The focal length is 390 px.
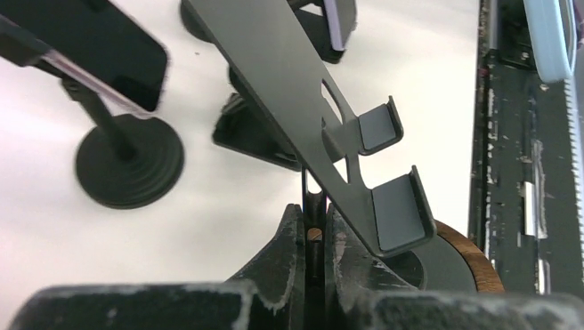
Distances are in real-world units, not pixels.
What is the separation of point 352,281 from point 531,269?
42.3cm

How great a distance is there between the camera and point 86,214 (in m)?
0.41

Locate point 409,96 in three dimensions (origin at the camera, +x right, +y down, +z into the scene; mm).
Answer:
(157, -91, 501)

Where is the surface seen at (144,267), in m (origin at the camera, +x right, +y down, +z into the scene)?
(-0.145, 0.101, 0.391)

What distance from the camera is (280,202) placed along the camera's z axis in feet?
1.40

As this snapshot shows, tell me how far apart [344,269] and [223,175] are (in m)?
0.36

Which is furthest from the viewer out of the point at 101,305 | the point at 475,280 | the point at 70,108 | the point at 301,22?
the point at 301,22

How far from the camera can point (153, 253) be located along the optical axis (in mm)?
398

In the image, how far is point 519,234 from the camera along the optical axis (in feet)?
1.38

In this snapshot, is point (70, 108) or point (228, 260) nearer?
point (228, 260)

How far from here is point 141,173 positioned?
0.42 meters

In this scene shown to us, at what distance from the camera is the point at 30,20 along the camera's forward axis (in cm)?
23.9

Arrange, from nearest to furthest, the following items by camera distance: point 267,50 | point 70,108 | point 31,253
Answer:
point 267,50 < point 31,253 < point 70,108

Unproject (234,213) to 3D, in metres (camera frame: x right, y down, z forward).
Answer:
(-0.061, 0.052, 0.419)

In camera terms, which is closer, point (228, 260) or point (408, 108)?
point (228, 260)

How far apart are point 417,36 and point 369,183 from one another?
252 mm

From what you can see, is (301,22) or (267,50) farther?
(301,22)

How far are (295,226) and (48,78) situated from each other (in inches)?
19.03

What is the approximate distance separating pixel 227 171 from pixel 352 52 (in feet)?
0.79

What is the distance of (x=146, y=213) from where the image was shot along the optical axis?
41.5 cm

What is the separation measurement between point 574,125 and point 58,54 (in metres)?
0.58

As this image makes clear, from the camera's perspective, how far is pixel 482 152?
47.3 cm

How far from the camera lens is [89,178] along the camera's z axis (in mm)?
416
